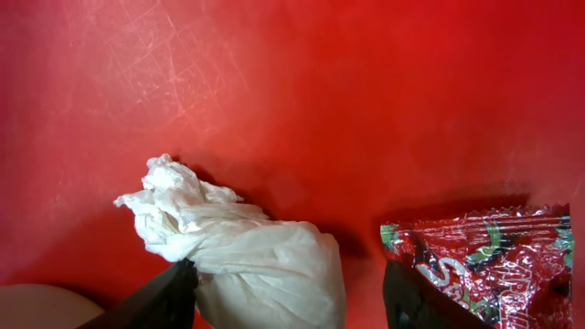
If the gripper's fingertips can travel only 0.03 metres, is the shiny red wrapper at (x=483, y=256) within reach? Return a boolean. false
Does the gripper move away from the crumpled white tissue at (x=247, y=256) when it travels right? Return a boolean. true
